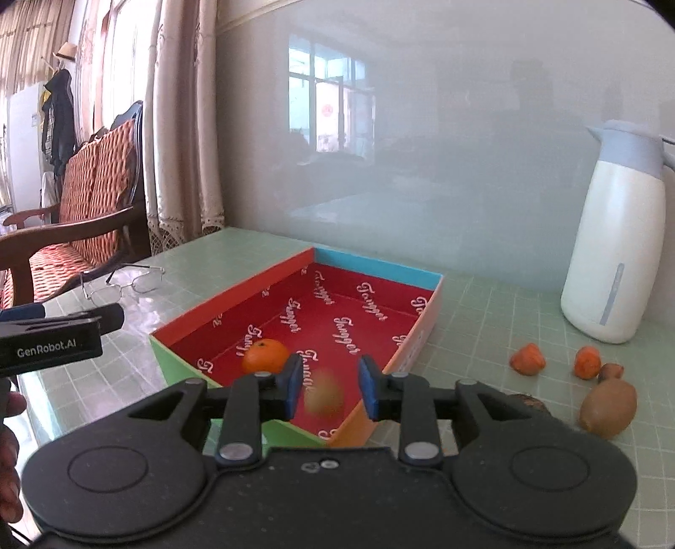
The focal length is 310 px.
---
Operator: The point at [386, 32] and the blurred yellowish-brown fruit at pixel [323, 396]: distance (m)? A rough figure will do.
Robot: 0.55
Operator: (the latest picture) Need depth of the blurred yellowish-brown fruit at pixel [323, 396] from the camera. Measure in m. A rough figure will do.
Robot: 0.24
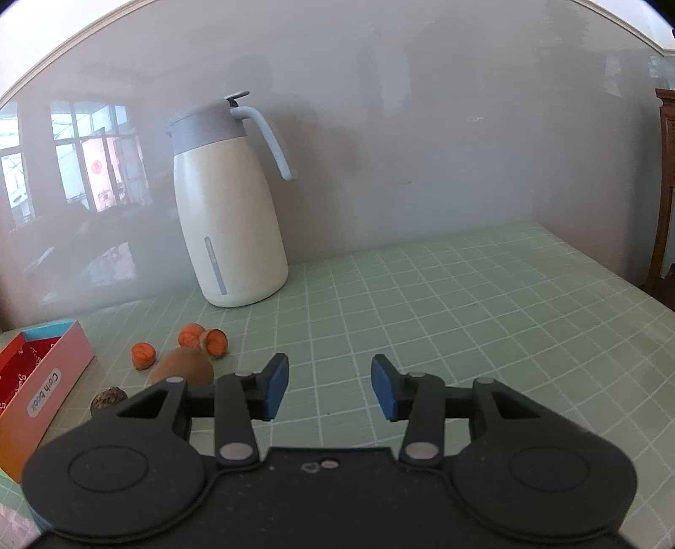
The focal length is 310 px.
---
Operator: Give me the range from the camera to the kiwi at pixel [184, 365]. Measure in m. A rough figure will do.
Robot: 0.24
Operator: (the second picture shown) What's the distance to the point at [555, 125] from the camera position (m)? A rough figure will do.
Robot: 0.43
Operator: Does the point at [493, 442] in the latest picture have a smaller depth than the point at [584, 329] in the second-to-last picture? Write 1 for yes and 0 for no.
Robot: 1
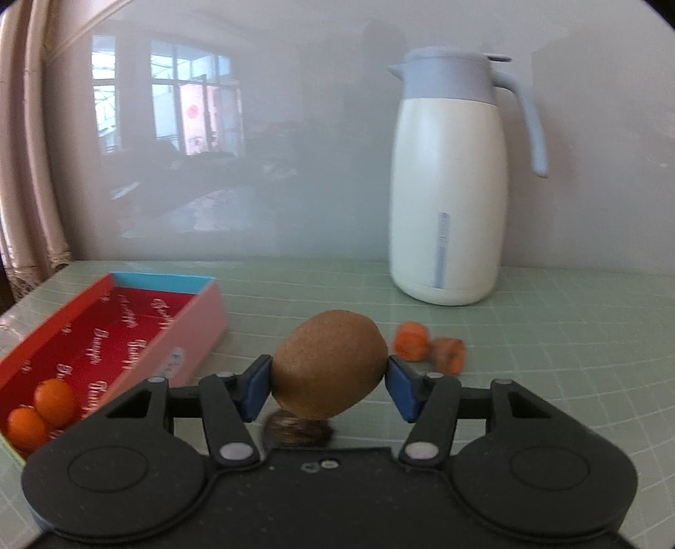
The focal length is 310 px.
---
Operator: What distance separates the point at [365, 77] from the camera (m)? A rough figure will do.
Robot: 0.33
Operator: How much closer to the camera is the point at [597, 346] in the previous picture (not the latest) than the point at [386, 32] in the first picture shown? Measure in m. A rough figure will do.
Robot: 0.19
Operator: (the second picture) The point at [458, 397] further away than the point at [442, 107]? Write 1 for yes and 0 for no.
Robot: 0
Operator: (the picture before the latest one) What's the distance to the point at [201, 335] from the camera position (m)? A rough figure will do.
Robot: 0.30
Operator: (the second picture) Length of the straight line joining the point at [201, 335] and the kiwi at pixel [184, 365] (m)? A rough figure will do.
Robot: 0.07
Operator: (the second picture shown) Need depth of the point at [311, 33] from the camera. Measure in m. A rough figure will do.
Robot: 0.36
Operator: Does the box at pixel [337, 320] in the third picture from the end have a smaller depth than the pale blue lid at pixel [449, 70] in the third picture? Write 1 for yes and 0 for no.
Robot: 0
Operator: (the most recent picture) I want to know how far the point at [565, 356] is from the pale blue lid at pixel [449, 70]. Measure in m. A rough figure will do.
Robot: 0.28
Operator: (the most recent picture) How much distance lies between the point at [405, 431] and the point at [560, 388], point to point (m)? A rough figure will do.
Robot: 0.14
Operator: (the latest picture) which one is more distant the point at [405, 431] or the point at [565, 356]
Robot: point at [565, 356]
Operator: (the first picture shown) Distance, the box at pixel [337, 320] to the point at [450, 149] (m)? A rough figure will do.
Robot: 0.32
